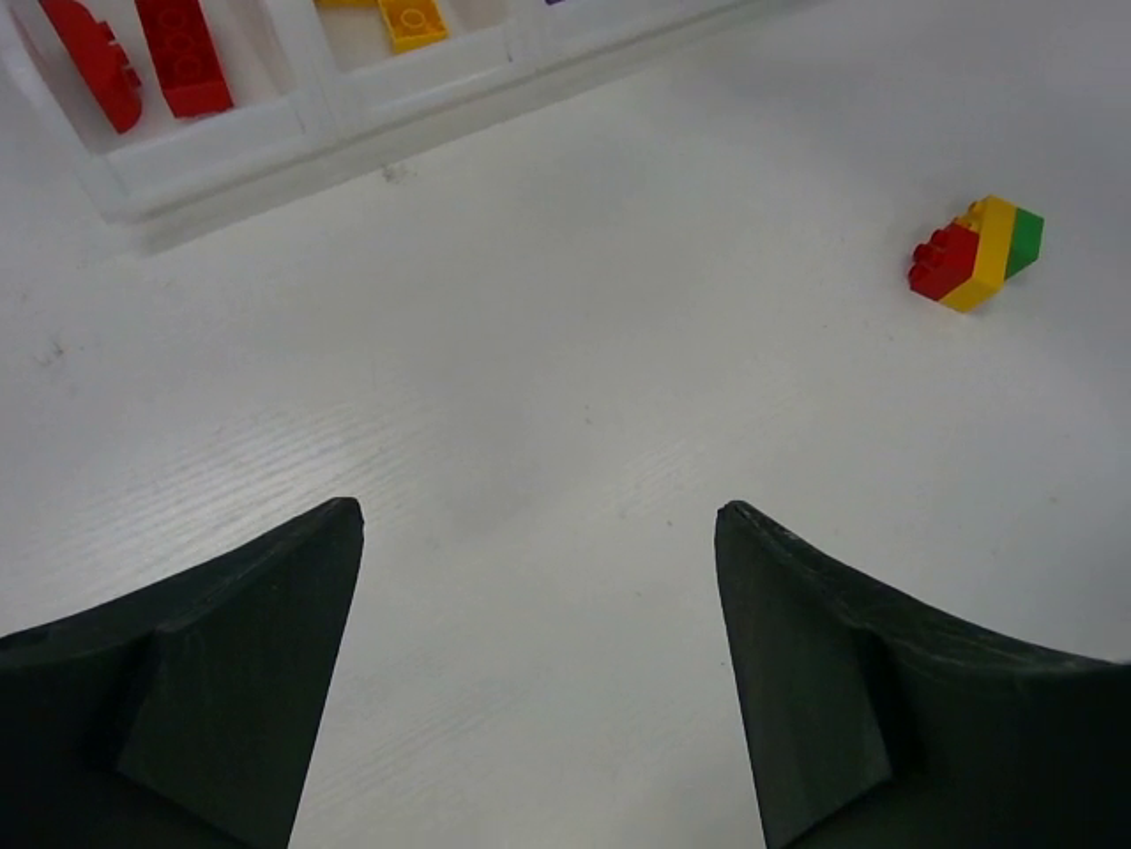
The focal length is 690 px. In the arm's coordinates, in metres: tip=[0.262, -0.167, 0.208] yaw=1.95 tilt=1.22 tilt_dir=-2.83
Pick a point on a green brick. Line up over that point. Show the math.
Green brick: at (1031, 225)
Spot straight below the gripper: (477, 601)
Error right in the picture ≈ 0.319 m
Error up in the picture ≈ 0.222 m
Picture right, in the arm's axes = (cos(yaw), sin(yaw)) = (cos(1.95), sin(1.95)) = (-0.370, 0.929)
Picture up, in the arm's axes = (-sin(yaw), cos(yaw)) = (-0.929, -0.370)
Move = error right * picture right + error up * picture up = 0.319 * (-0.370, 0.929) + 0.222 * (-0.929, -0.370) = (-0.324, 0.214) m
Target = tip + move = (0.262, -0.167) + (-0.324, 0.214) = (-0.062, 0.047) m
Distance to move = sqrt((-0.324)^2 + 0.214^2) = 0.388 m
Lined up before the move (within 0.02 m)? 0.388 >= 0.02, so no
